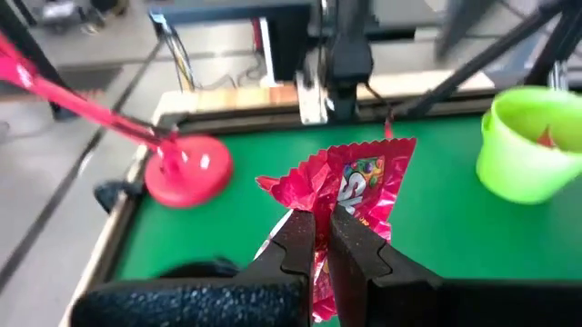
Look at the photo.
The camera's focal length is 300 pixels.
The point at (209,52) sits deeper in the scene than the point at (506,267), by 2550 millimeters.
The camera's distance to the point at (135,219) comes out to 464 millimeters.
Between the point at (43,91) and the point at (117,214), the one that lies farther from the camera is the point at (117,214).
